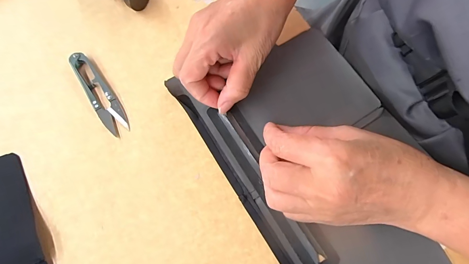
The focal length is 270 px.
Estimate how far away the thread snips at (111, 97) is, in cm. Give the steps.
Edges: (70, 55), (119, 136)
Physical span ≈ 9.7 cm
Span in pixels = sqrt((119 - 70)^2 + (136 - 55)^2) = 95 px
Depth = focal length * physical span / span in pixels = 270 * 9.7 / 95 = 27.6 cm
